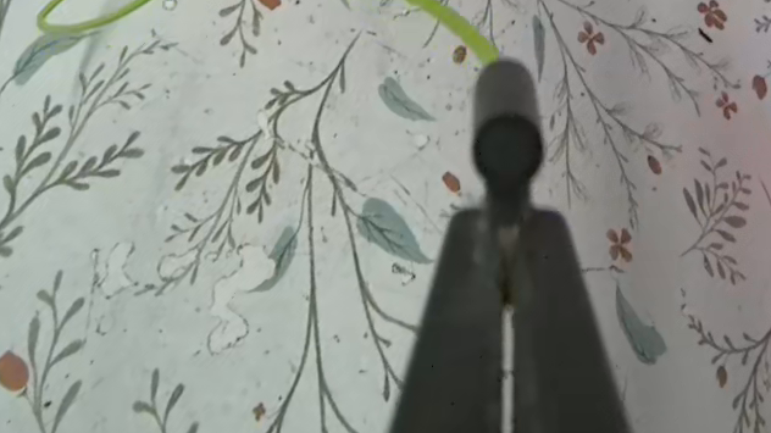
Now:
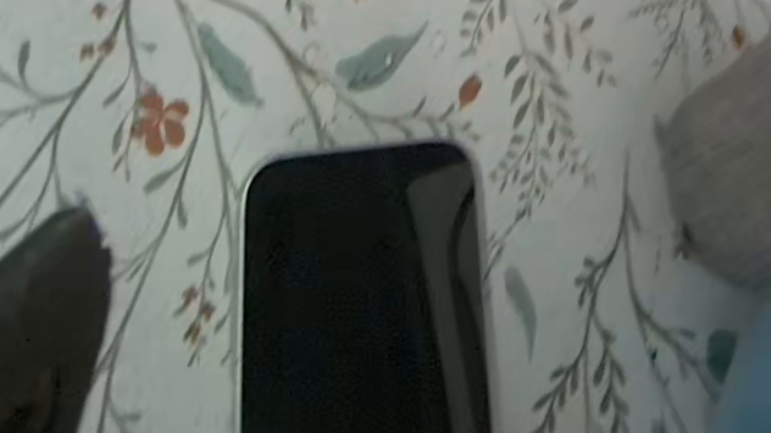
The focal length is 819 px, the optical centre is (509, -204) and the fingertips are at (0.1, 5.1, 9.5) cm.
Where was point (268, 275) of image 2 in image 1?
out of view
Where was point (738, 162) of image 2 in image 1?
out of view
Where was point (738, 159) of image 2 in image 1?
out of view
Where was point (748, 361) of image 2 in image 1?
out of view
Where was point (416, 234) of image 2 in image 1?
out of view
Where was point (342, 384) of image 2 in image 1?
out of view
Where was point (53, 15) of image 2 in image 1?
[223, 403]
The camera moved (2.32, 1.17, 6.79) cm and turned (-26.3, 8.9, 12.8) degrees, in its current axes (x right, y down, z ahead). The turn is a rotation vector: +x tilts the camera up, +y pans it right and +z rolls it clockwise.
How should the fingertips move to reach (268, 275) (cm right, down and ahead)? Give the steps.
Match in image 1: out of view, so can't triangulate
Depth by eye: about 22.9 cm
Right of the camera: about -6.8 cm
Down from the camera: about 12.5 cm
Offset = (right, down, depth) - fingertips = (-6.8, 12.5, 22.9) - (0.1, 5.1, 9.5) = (-6.9, 7.4, 13.4) cm
Between the fingers? no
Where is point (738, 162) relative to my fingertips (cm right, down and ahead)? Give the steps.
Match in image 1: out of view, so can't triangulate
Depth by eye: about 28.3 cm
Right of the camera: about 7.9 cm
Down from the camera: about 11.8 cm
Offset = (right, down, depth) - fingertips = (7.9, 11.8, 28.3) - (0.1, 5.1, 9.5) = (7.8, 6.7, 18.8) cm
Between the fingers? no
